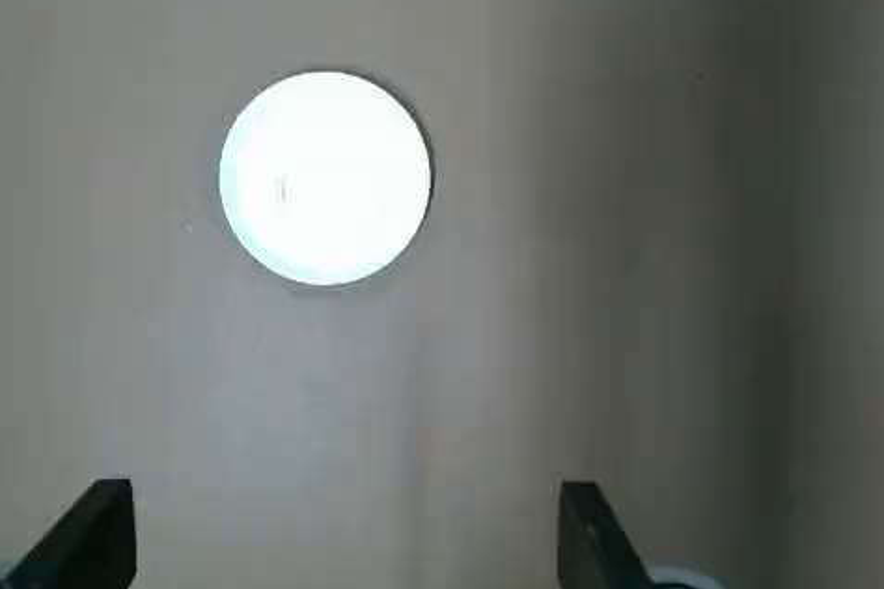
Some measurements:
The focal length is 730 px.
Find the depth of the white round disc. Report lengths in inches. Roughly 25.5 inches.
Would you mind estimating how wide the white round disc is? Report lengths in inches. About 7.3 inches across.
